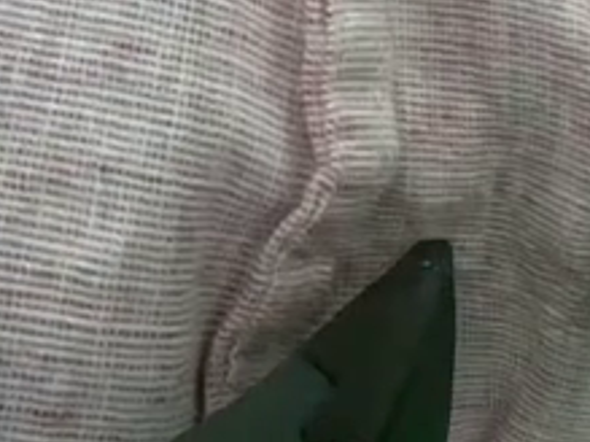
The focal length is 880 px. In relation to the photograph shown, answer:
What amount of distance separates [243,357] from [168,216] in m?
0.02

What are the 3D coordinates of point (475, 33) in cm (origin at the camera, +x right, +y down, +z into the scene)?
(2.1, -2.2, 9.9)

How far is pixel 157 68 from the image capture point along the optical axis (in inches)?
3.69

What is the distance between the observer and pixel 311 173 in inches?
3.87

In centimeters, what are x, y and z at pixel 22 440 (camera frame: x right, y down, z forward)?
(-2.6, 2.1, 9.4)

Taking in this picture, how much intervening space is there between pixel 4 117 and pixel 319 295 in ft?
0.13

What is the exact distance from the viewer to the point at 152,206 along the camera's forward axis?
94mm

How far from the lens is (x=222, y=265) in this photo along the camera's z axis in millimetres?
99

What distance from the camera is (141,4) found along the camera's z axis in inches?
3.70

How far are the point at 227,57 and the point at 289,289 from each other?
2.7 centimetres

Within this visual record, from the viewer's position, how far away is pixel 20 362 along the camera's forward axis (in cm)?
9.3

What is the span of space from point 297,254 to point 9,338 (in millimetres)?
30

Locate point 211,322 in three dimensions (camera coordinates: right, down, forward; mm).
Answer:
(-9, 11, 102)

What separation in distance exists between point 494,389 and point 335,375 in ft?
0.17

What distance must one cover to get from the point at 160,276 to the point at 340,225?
2.0 cm

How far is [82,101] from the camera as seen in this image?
0.307ft

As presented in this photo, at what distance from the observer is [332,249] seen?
10.1 cm

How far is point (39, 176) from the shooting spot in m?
0.09
